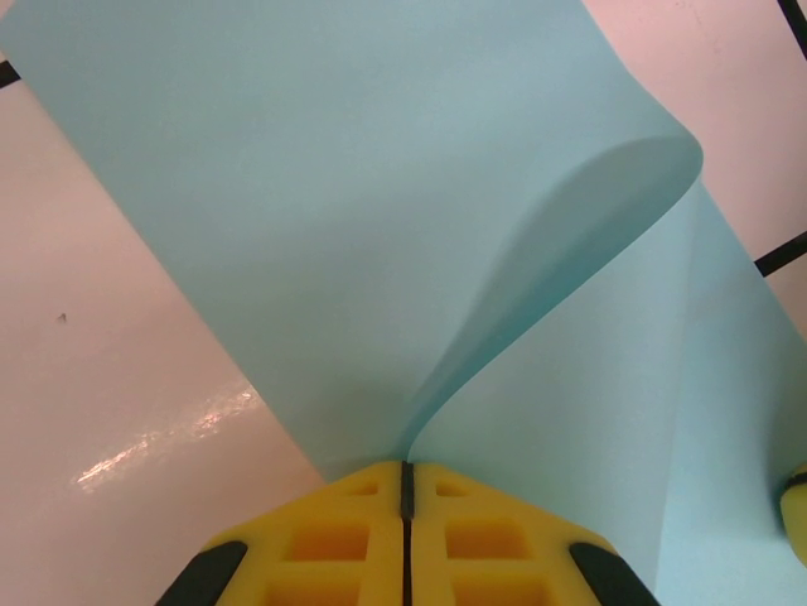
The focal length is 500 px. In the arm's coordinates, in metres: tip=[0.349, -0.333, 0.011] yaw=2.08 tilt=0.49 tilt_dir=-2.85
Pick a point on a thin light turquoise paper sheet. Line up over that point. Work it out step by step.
Thin light turquoise paper sheet: at (426, 211)
Where the gripper would land: (407, 483)
Offset right in the picture ≈ 0.004 m
Offset up in the picture ≈ 0.053 m
Picture right, in the arm's axes = (cos(yaw), sin(yaw)) = (cos(2.08), sin(2.08)) = (-0.487, 0.873)
Picture up, in the arm's axes = (-sin(yaw), cos(yaw)) = (-0.873, -0.487)
Move = offset right * picture right + offset up * picture up = 0.004 * (-0.487, 0.873) + 0.053 * (-0.873, -0.487) = (-0.048, -0.022) m
Goal = tip + move = (0.349, -0.333) + (-0.048, -0.022) = (0.301, -0.355) m
Distance to move = sqrt((-0.048)^2 + (-0.022)^2) = 0.053 m
Lined up already (within 0.02 m)? 0.053 >= 0.02, so no
